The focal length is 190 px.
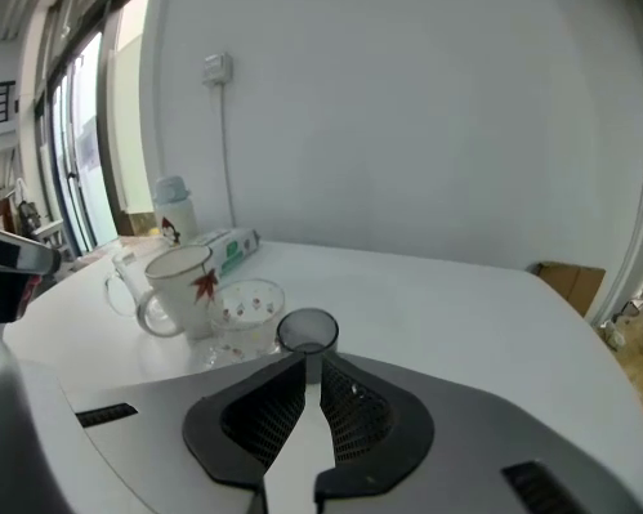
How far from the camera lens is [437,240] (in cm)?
51.5

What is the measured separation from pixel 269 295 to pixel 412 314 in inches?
7.53

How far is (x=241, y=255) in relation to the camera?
14.95 inches

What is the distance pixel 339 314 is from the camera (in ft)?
0.83

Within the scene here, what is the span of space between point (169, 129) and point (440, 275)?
0.91m

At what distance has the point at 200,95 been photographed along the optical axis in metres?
0.44

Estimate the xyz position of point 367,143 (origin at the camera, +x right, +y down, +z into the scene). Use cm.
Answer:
(12.0, -28.9, 45.0)

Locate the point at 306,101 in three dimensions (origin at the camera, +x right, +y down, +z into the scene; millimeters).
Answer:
(-37, -406, 424)

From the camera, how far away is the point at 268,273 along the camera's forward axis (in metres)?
0.35

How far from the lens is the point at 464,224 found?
485 millimetres

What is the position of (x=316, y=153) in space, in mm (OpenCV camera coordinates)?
(-12, -275, 481)

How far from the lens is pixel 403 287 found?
1.005ft

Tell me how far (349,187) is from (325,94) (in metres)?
0.25

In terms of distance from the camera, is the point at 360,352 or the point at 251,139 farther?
the point at 251,139

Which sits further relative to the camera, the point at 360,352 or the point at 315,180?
the point at 315,180

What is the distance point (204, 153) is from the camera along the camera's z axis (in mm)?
522

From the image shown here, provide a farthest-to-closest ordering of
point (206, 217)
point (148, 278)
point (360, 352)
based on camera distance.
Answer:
1. point (206, 217)
2. point (360, 352)
3. point (148, 278)

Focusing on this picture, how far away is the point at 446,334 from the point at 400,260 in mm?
200

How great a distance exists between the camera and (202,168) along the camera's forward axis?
0.54m

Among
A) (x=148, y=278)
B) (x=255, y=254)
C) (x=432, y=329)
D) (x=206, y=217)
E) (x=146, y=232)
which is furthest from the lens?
(x=146, y=232)

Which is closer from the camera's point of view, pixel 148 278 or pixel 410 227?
pixel 148 278

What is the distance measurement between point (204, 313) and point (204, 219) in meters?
0.56

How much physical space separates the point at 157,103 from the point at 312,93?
1.878ft
